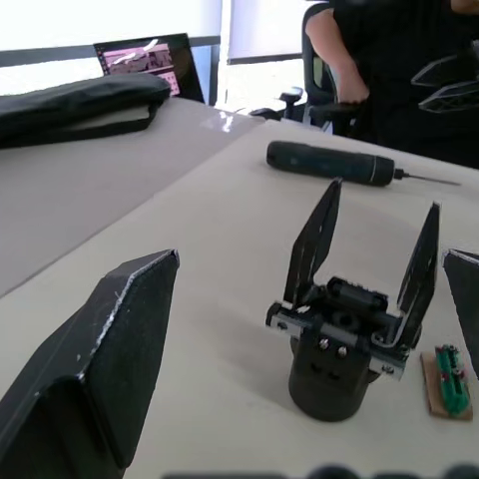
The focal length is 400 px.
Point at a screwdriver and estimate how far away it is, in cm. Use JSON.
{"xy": [291, 157], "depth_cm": 53.0}
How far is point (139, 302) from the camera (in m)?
0.08
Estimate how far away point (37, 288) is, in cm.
29.0
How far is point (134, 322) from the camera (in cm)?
7.4
